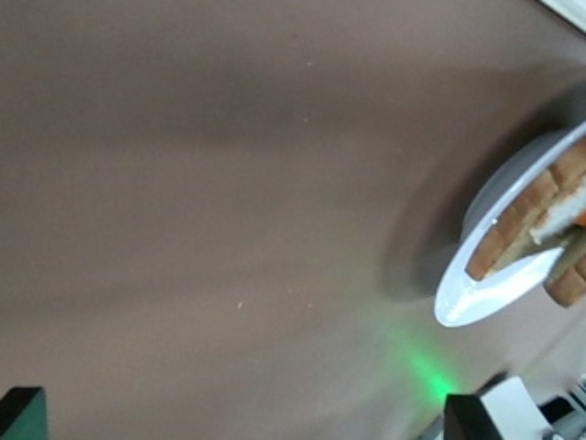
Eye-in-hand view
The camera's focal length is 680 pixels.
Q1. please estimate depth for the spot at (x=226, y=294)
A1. 35.7 cm.

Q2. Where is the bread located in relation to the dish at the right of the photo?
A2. On the dish

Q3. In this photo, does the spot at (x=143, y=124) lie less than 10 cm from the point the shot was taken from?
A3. Nope.

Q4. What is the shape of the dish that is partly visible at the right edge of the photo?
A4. Round

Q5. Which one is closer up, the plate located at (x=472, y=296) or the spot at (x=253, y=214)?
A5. The spot at (x=253, y=214).

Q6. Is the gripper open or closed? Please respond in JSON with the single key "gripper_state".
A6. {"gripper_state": "open"}

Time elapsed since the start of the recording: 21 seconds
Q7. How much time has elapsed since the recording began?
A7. A total of 21 seconds has elapsed since the recording began.

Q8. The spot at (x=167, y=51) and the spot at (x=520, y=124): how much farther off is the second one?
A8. 20.1 cm.

